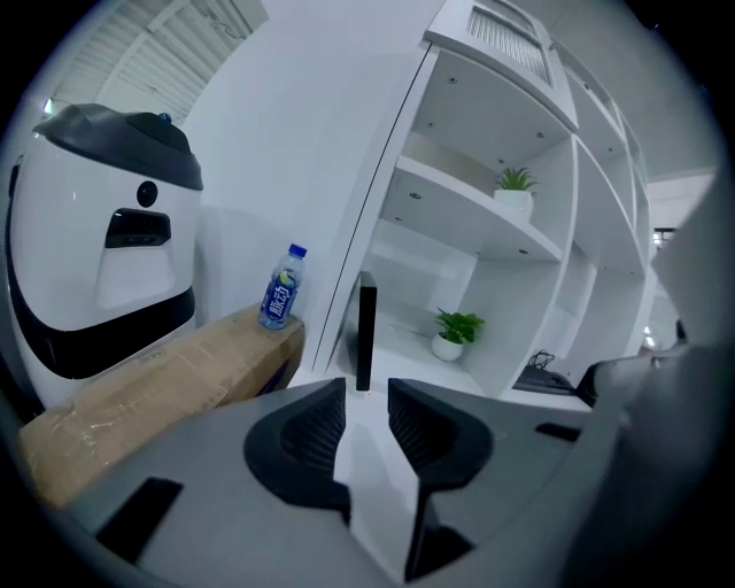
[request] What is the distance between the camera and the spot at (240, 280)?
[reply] About 0.532 m.
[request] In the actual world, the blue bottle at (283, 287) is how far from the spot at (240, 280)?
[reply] Looks like 0.287 m.
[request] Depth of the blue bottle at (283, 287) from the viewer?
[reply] Its depth is about 0.386 m.
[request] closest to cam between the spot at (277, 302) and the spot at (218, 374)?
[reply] The spot at (218, 374).
